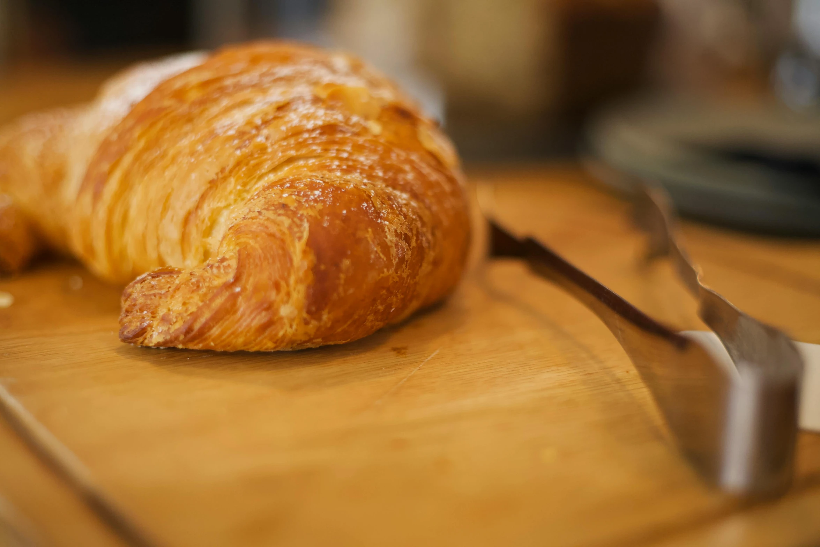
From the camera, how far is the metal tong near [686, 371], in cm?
Its depth is about 28.3 cm.
